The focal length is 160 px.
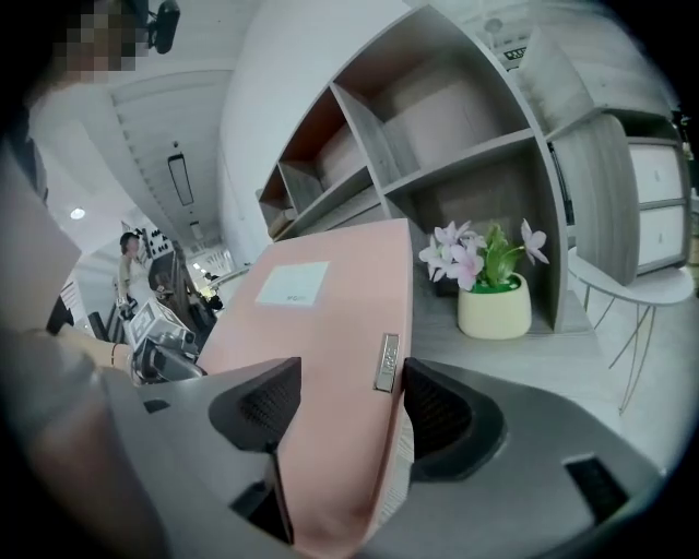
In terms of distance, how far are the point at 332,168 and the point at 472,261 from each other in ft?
1.64

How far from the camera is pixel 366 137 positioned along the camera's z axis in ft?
0.85

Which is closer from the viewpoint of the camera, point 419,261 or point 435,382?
point 435,382

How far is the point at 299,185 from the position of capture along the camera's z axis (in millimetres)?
498

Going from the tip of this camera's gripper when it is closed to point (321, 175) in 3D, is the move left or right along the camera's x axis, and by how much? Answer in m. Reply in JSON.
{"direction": "left", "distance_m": 0.096}

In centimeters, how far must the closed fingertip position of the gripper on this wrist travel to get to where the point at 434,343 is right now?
22.5

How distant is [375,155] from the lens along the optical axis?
27.1cm

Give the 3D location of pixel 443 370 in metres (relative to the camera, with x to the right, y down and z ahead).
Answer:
(0.053, 0.051, 0.079)

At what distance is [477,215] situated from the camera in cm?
27.8

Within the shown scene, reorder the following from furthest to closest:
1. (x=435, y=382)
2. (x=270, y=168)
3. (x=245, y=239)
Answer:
(x=245, y=239) → (x=270, y=168) → (x=435, y=382)

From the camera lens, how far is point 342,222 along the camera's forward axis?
0.55 meters

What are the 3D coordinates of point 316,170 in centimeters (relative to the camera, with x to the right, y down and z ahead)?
(-12.5, -39.8, 53.4)

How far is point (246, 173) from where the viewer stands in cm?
103.4

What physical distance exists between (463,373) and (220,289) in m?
1.46

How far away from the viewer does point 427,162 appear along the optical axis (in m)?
0.30

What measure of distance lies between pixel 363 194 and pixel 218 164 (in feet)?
8.57

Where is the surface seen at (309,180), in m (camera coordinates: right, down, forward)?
(-0.143, -0.348, 0.521)

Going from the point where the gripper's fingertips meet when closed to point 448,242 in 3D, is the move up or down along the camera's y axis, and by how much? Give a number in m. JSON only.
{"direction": "up", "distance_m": 0.115}

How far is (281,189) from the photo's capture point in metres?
0.66

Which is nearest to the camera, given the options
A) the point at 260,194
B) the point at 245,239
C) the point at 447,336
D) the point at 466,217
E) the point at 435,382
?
the point at 435,382

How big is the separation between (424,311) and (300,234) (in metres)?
0.64

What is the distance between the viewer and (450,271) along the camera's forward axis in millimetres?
240

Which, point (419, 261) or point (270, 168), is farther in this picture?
point (270, 168)

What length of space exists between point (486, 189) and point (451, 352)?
0.31 meters

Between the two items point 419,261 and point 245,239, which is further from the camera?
point 245,239

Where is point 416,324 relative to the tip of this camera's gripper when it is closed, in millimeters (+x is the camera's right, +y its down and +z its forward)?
(147, 43, 221)

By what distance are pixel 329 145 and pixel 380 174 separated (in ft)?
1.05
